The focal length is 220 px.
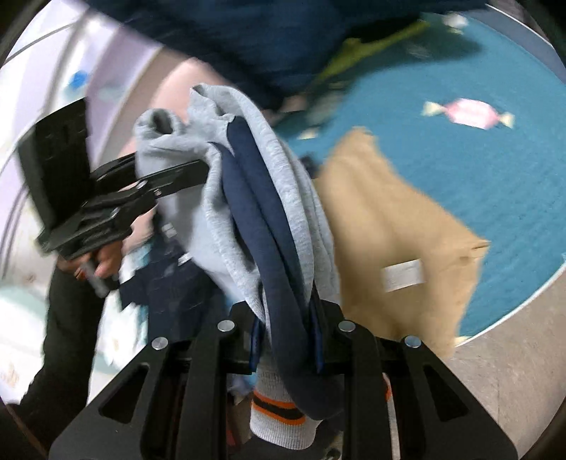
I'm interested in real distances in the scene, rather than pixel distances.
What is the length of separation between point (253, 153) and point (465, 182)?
0.923ft

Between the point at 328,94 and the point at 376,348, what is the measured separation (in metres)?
0.489

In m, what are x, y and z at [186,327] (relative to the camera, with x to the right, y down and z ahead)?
(-0.260, 0.261, 0.505)

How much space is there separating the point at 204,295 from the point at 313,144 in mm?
413

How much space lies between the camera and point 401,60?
306mm

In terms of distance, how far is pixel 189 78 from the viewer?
428mm

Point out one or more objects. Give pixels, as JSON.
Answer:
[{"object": "bedspread", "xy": [477, 170]}]

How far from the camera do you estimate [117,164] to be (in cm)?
12.8

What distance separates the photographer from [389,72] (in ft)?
1.055

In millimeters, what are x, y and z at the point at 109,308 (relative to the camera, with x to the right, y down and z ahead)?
(-907, 406, 819)

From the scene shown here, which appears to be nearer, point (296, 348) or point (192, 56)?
point (296, 348)

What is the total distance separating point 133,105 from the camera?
767 mm

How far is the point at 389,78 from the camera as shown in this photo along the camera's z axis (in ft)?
1.050

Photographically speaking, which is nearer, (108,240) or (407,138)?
(108,240)

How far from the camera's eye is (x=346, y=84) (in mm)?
384

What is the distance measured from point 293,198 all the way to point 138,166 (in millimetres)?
123

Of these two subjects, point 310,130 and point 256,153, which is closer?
point 256,153

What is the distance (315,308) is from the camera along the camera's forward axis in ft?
0.285
